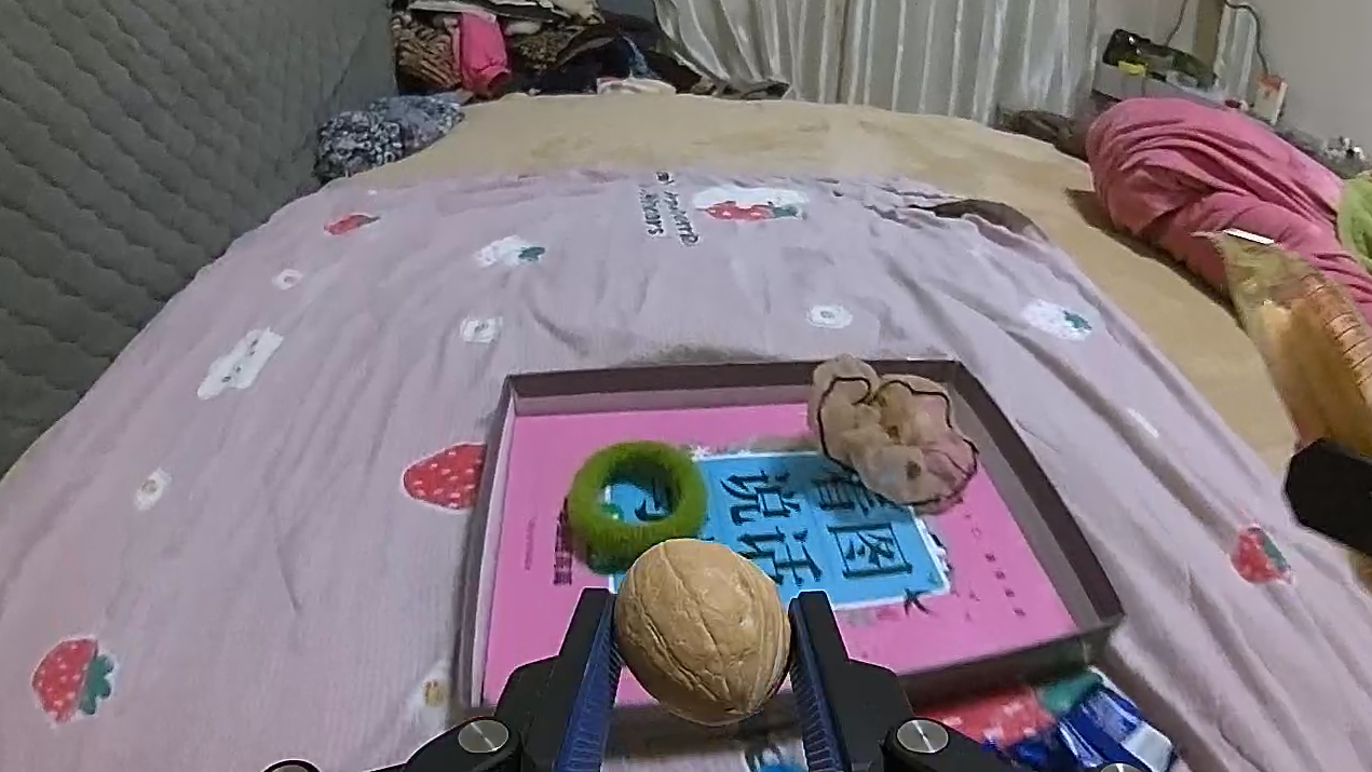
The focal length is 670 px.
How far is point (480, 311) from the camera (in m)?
0.51
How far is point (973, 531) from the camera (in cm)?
35.2
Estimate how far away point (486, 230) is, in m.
0.64
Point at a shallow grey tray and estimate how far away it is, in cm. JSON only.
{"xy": [1049, 506], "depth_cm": 34.1}
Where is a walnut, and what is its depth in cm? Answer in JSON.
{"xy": [703, 645], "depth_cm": 10.1}
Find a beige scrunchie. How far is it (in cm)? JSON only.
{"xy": [895, 432], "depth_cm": 37.5}
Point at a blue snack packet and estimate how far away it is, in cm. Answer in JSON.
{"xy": [1100, 734], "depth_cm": 22.6}
